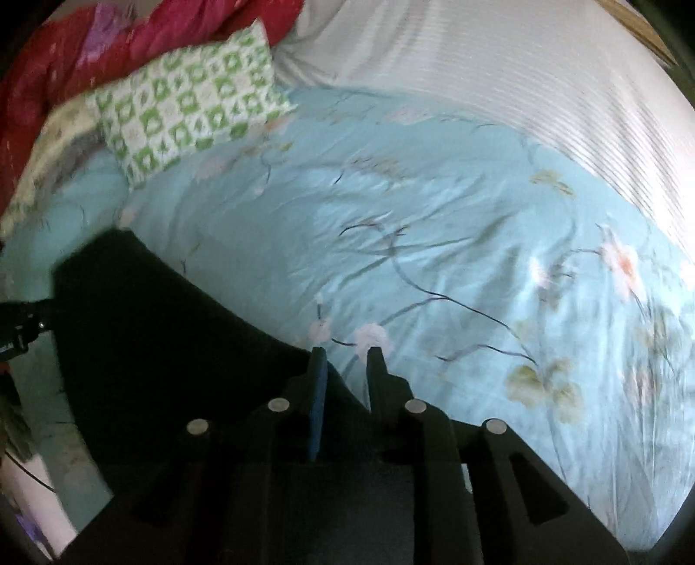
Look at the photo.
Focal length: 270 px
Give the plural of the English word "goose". Geese
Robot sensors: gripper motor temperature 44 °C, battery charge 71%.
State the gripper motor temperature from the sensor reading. The gripper motor temperature is 44 °C.
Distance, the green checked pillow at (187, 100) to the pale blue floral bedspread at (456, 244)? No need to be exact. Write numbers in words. Eighteen inches
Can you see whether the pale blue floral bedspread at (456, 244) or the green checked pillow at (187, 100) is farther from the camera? The green checked pillow
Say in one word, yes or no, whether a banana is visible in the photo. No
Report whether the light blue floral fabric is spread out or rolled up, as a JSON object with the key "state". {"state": "spread out"}
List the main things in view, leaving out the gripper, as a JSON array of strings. ["light blue floral bedspread", "green and white checked fabric item", "white striped fabric", "red fabric", "large black object"]
